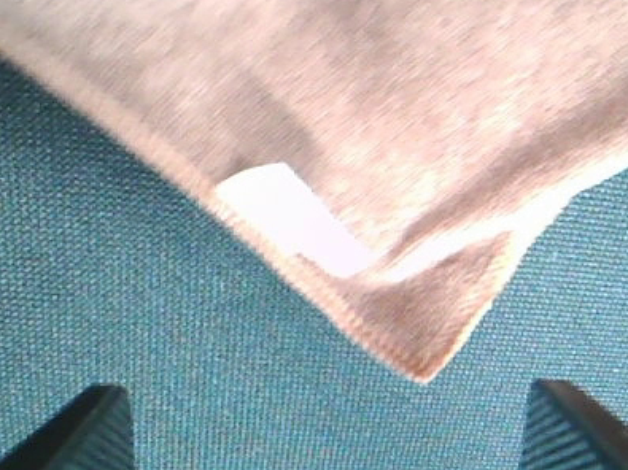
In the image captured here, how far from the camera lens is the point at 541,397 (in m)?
0.11

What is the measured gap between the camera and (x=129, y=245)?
7.58 inches

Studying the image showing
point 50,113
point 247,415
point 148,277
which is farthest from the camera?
point 247,415

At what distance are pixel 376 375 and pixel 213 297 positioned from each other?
2.11 inches

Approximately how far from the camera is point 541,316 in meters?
0.22

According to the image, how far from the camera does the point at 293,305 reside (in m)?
0.21

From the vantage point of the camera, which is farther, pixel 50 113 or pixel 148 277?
pixel 148 277

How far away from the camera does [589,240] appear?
0.21 metres

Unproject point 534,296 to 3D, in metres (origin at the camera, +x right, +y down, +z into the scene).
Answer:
(0.062, 0.017, 0.218)

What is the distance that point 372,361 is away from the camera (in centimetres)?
22.1

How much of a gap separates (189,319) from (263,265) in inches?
0.96

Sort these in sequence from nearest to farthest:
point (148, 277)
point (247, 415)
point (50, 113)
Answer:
point (50, 113), point (148, 277), point (247, 415)

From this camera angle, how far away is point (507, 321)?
221 mm

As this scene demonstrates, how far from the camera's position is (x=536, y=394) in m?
0.11

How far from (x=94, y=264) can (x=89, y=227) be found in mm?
10

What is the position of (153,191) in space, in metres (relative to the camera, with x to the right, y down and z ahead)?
(-0.038, -0.010, 0.187)

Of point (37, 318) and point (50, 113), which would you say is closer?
point (50, 113)

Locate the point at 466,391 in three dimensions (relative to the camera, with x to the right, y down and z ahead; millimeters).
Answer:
(45, 46, 231)

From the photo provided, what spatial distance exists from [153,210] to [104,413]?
0.297 ft

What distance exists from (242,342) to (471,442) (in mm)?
82

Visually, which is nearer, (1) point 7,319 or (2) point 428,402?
(1) point 7,319

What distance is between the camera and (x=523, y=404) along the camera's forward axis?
0.24m
